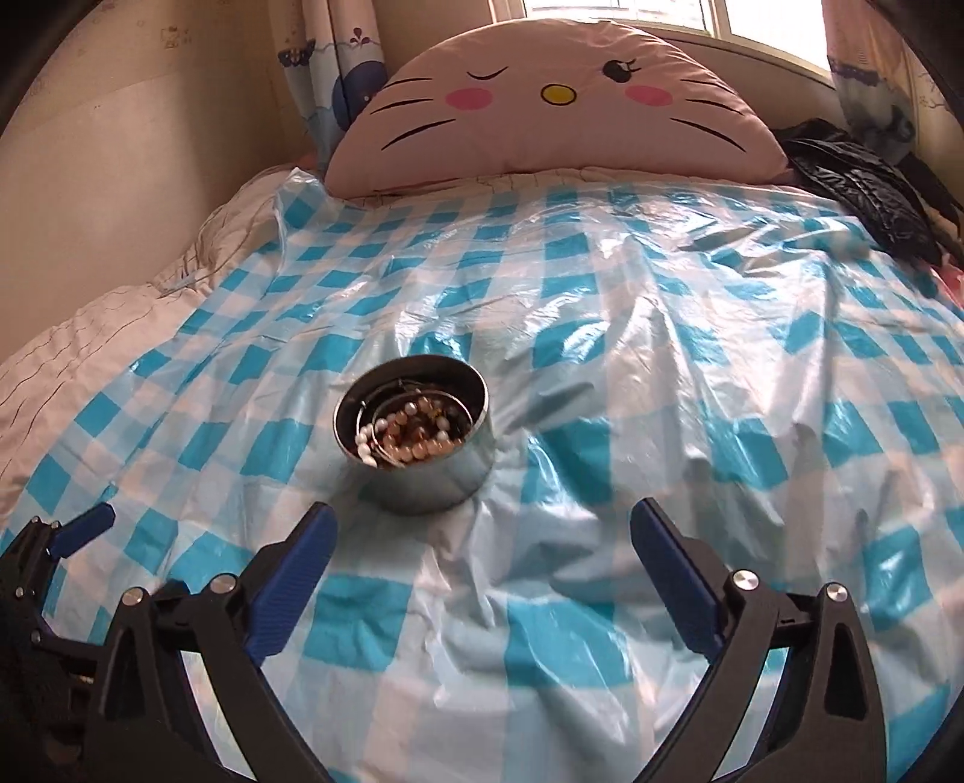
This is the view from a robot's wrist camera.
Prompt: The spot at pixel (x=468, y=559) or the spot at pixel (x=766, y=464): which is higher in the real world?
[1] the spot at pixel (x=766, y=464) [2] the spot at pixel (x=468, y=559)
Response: 1

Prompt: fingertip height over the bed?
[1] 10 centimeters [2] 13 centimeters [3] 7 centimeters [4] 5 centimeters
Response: 3

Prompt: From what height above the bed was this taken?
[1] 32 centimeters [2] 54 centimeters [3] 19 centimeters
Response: 3

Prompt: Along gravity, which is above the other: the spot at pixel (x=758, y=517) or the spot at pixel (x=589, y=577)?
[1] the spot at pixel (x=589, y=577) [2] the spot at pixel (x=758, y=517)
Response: 2

